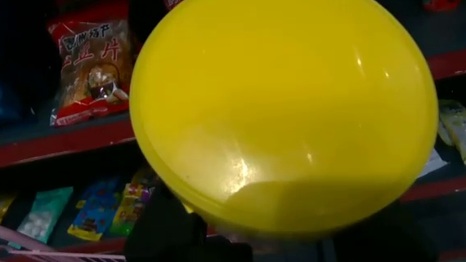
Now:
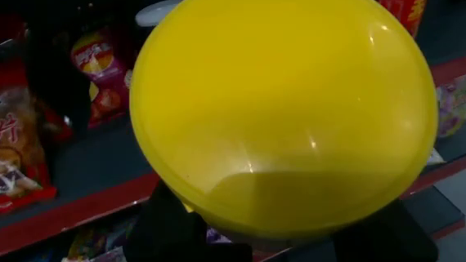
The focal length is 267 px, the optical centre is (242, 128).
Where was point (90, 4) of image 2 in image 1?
out of view
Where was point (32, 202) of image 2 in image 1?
[122, 111]
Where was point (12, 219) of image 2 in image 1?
[108, 120]
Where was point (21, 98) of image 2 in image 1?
[122, 29]
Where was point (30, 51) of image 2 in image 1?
out of view
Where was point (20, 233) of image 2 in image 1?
[112, 132]
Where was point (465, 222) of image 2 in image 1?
out of view
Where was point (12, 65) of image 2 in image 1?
[119, 1]
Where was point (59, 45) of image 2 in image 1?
out of view
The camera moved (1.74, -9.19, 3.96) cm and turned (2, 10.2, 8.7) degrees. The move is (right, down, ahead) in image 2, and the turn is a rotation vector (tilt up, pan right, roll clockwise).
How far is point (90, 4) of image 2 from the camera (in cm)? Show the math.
In image 1: out of view, so can't triangulate
Depth by eye ≈ 53.0 cm
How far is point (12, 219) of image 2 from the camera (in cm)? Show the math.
In image 1: (108, 120)
Lens distortion: small
Corrected for the turn = (108, 120) rotated by (-2, -10.2, -8.7) degrees = (43, 156)
Parallax in y = 156 − 219 = -63 px
Pixels from centre = 156 − 128 = 28 px
Depth = (focal length × move down − pixels from centre × move ahead) ÷ parallax = (267 × (-9.19) − 28 × 3.96) ÷ (-63) = (-2453.73 − 110.88) ÷ (-63) = -2564.61 ÷ (-63) = 40.7 cm
